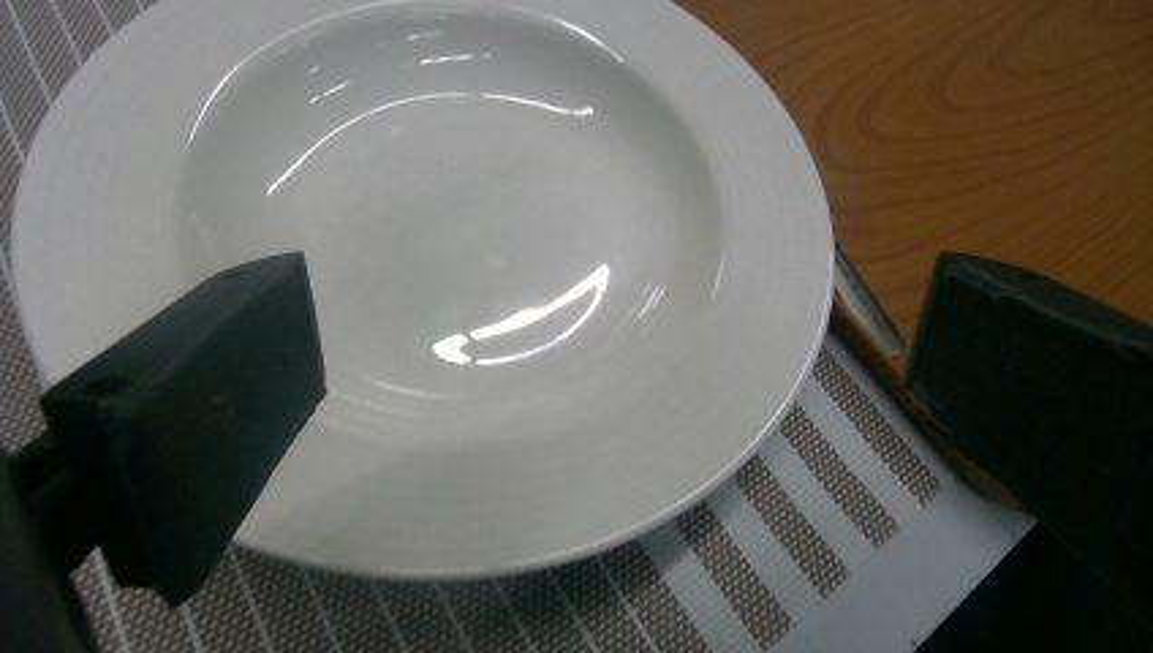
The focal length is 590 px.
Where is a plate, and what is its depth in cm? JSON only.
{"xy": [526, 164], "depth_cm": 20.4}
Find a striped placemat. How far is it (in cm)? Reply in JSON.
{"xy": [719, 580], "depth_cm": 15.8}
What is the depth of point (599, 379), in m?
0.17
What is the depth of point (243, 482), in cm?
7.0
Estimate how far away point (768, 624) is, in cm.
15.5
